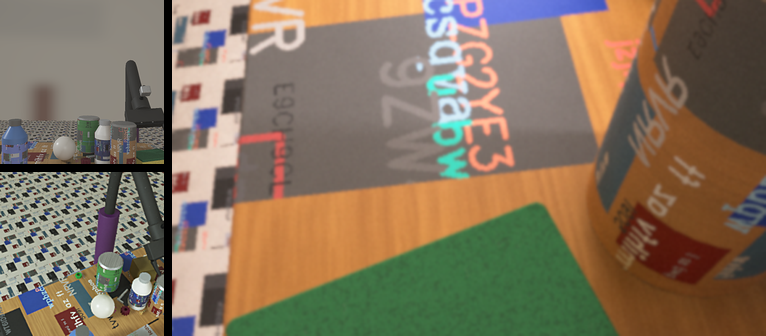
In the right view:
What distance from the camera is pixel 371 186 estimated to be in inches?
8.46

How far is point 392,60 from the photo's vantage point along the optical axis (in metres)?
0.247

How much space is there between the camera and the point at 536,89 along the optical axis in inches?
9.40

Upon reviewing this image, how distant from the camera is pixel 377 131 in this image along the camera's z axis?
0.748 feet

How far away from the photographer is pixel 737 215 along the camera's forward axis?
5.63 inches

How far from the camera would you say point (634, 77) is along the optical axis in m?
0.150

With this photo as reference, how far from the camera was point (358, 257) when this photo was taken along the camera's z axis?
0.200 meters
